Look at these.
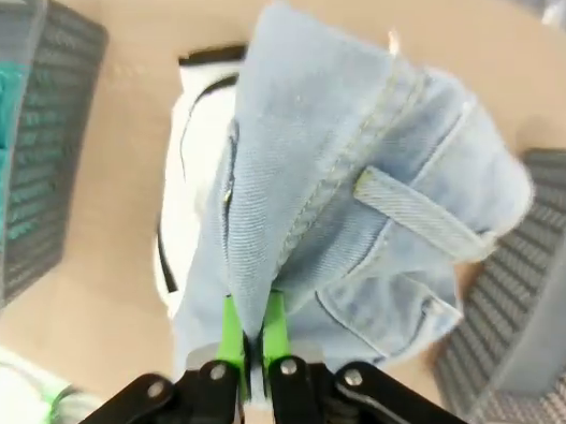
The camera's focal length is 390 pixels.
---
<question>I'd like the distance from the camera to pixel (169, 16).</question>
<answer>340 millimeters</answer>
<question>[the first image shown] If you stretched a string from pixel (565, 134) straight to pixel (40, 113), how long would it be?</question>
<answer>510 millimeters</answer>
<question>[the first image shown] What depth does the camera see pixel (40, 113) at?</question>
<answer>276 millimeters</answer>
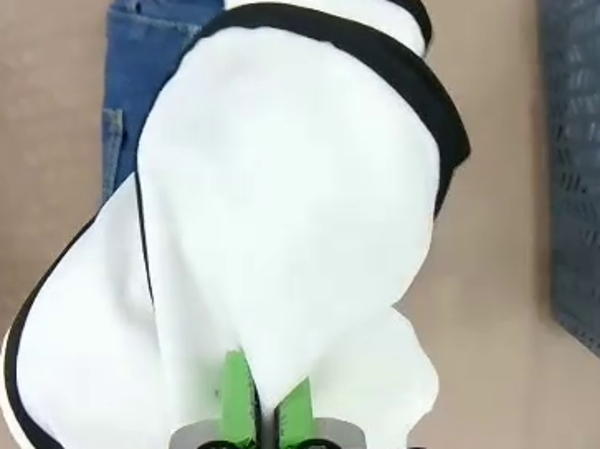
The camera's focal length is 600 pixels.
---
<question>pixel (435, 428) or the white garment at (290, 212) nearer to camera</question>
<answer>the white garment at (290, 212)</answer>
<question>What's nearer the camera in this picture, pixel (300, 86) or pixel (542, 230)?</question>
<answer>pixel (300, 86)</answer>
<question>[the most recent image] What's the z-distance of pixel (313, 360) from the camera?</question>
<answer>142 millimeters</answer>
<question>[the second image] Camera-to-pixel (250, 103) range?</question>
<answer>152 millimeters</answer>
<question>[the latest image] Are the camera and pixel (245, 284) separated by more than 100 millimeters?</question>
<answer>yes</answer>
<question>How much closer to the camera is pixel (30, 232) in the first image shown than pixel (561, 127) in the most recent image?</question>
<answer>74 millimeters</answer>
